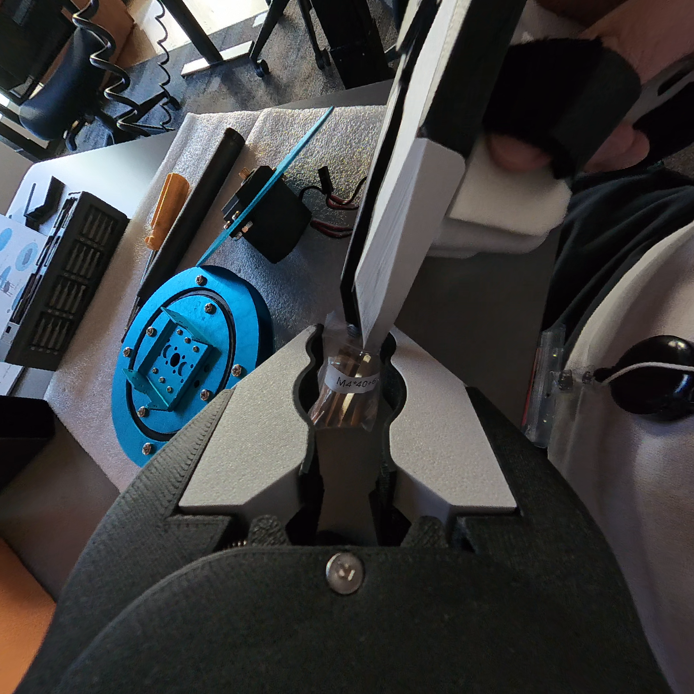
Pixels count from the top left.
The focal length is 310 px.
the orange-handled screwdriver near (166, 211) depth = 27.3 cm
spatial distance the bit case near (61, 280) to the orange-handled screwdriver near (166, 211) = 12.6 cm
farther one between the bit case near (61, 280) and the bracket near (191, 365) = The bit case
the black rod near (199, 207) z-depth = 25.8 cm
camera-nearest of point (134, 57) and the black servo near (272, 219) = The black servo near (272, 219)
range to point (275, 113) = 26.2 cm
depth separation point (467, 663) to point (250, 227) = 13.5 cm
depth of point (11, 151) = 236.6 cm
